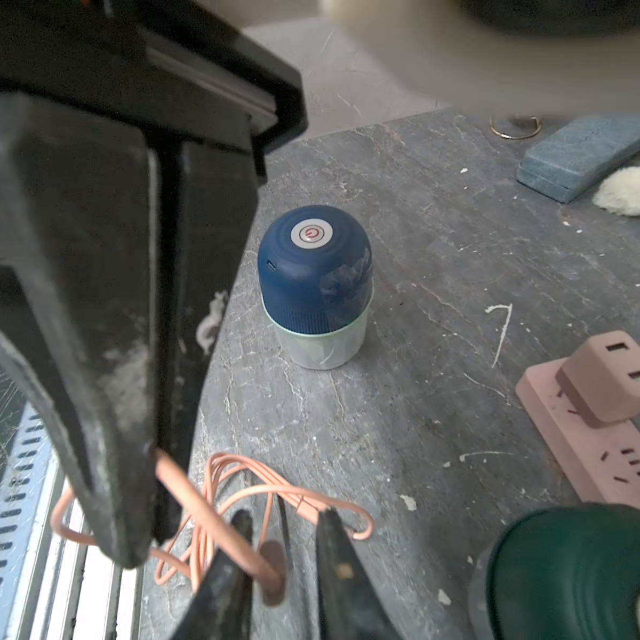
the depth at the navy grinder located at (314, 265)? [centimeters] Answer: Approximately 23.5cm.
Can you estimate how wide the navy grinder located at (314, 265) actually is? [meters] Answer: About 0.080m across.
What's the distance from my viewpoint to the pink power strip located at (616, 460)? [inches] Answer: Around 8.7in.
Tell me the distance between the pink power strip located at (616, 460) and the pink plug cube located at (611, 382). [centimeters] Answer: Somewhere around 5.1cm.
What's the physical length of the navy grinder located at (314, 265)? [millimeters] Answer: It comes to about 123mm.
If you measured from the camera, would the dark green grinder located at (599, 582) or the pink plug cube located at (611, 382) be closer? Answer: The dark green grinder is closest.
